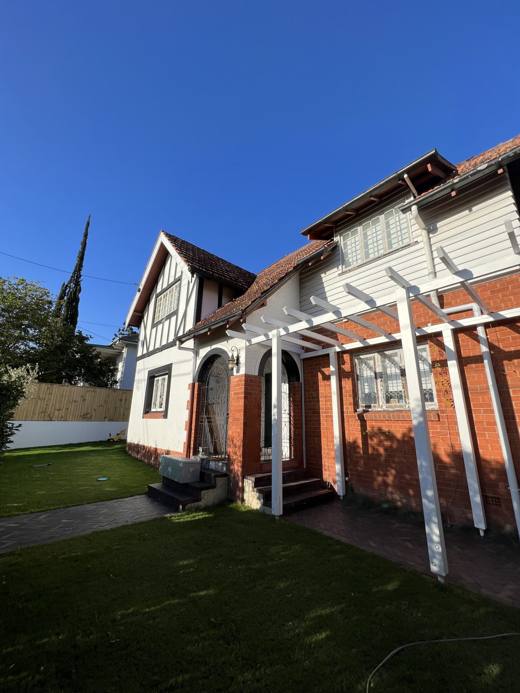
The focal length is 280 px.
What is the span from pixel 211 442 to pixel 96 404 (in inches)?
417

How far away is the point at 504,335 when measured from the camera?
16.7 ft

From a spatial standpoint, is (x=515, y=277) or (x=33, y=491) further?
(x=33, y=491)

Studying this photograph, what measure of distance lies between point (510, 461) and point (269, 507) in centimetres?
430

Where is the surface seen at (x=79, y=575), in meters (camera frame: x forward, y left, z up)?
(3.49, 2.22, -2.81)

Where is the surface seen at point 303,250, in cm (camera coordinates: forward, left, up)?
(1043, -161, 352)

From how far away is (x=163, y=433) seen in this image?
10.0 meters

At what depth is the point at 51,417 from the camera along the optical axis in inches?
572

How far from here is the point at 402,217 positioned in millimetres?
6957

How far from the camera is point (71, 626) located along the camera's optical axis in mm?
2617

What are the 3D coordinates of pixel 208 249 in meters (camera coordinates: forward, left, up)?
(12.59, 2.29, 4.32)

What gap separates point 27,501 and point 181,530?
3.79m

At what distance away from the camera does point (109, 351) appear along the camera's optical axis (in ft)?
78.2

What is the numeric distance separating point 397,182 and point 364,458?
258 inches

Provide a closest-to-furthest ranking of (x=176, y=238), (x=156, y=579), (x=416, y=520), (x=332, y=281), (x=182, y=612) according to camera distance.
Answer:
(x=182, y=612) < (x=156, y=579) < (x=416, y=520) < (x=332, y=281) < (x=176, y=238)

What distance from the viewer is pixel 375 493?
6.24 metres

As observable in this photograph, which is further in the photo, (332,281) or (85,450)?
(85,450)

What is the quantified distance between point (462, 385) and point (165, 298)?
10788 mm

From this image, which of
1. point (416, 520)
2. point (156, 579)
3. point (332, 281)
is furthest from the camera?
point (332, 281)

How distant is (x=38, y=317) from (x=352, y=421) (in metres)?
21.1

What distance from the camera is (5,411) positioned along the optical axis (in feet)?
13.7

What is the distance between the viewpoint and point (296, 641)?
2527 mm

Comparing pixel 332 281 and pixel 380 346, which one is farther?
pixel 332 281
